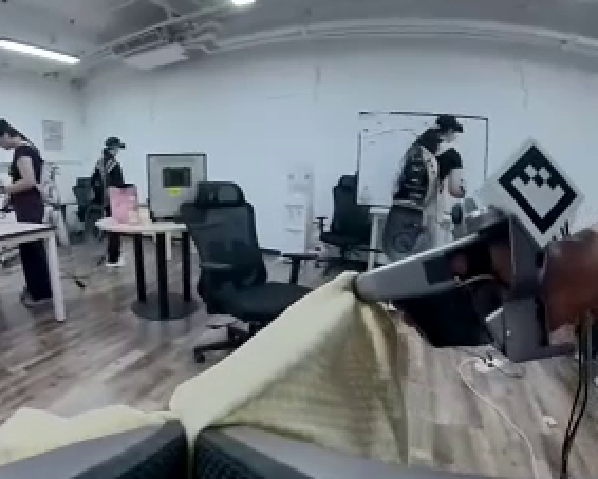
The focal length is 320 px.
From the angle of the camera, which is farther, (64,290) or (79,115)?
(79,115)

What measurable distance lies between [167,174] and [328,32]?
263.0cm

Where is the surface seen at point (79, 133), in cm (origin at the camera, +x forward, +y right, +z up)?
(478.6, -385.6, 210.0)

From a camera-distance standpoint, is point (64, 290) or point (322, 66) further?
point (322, 66)

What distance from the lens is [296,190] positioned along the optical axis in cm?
398.1

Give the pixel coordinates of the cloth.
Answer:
(307, 389)

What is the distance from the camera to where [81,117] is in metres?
4.775

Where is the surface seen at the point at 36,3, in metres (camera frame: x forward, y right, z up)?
(2.502, -2.793, 3.039)

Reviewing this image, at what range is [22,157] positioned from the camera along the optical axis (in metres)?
1.806

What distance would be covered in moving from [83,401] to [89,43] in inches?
198.91

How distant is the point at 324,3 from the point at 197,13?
1.530 meters

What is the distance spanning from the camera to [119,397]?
1.230 meters

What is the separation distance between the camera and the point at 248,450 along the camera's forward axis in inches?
3.34

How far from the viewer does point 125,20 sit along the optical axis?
352.8 cm

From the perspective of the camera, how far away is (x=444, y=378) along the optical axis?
1827 millimetres

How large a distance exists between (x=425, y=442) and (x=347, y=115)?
3479 mm

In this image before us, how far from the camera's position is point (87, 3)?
9.508 ft

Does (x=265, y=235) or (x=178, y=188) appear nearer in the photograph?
(x=178, y=188)
